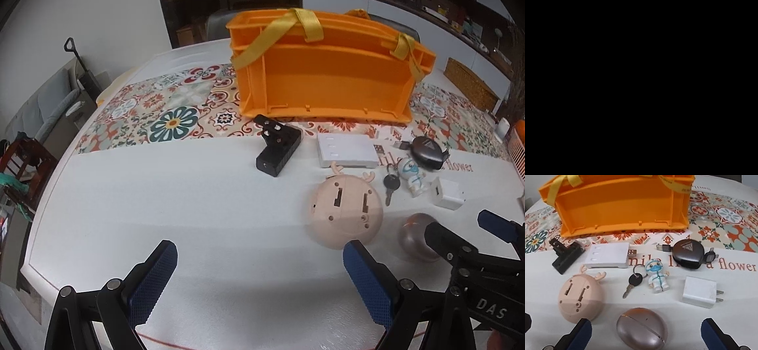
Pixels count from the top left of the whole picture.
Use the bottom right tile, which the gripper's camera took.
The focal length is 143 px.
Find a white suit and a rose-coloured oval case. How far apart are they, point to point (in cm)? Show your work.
White suit: at (657, 278), depth ≈ 20.0 cm
Rose-coloured oval case: at (643, 332), depth ≈ 15.4 cm
Gap across the image ≈ 6.5 cm
Depth gap = 20.0 - 15.4 = 4.6 cm
Distance = √(gap across the image² + depth gap²) = √(6.5² + 4.6²) = 8.0 cm
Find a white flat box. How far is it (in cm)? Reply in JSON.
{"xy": [607, 259], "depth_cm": 22.8}
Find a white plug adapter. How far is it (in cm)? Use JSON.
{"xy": [700, 292], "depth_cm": 18.0}
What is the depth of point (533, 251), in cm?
28.9
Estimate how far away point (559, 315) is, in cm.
19.4
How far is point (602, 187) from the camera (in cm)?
19.7
